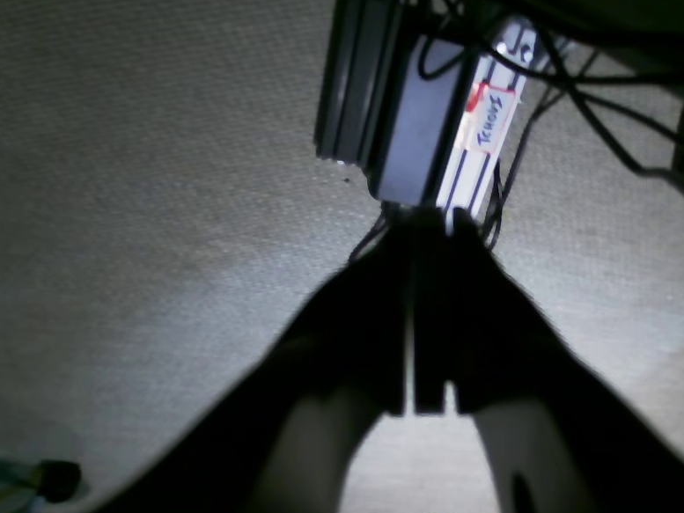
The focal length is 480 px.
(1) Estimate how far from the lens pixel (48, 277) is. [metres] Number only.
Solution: 0.74
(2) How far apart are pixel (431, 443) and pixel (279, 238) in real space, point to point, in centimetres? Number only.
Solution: 55
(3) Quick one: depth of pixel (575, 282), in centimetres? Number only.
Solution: 73
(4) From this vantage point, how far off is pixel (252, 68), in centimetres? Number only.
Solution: 58
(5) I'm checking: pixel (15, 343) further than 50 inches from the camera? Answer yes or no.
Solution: No.
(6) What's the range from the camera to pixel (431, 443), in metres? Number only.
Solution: 0.95
